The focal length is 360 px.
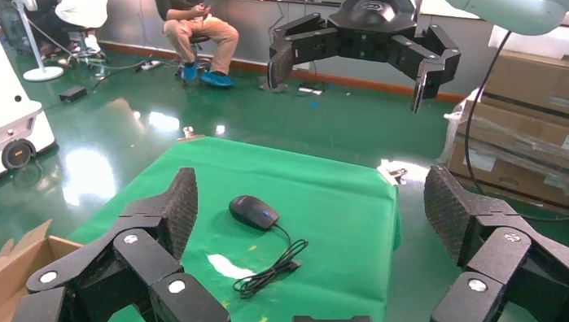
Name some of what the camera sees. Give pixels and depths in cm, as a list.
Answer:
- black mouse (253, 212): 69.6 cm

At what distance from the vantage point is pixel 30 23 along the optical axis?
329.5 centimetres

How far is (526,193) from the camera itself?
1871 mm

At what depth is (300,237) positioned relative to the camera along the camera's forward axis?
68.1cm

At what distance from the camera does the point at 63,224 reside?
1.727 m

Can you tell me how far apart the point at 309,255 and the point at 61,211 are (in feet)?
5.433

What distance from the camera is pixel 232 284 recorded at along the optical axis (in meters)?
0.587

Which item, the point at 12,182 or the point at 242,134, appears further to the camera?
the point at 242,134

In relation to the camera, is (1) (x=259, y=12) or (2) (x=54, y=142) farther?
(1) (x=259, y=12)

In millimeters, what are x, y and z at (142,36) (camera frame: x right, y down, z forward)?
(-1515, -1322, 3764)

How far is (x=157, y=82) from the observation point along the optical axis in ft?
10.612

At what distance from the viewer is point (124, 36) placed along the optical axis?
3.853 meters

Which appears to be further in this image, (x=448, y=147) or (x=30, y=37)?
(x=30, y=37)

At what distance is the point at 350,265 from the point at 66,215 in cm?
167.6

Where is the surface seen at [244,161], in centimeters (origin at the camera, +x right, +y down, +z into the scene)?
(-9.9, 0.1, 88.3)

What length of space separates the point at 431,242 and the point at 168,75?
9.102ft

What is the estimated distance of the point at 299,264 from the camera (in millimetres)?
622

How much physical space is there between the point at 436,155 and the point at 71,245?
2206 mm
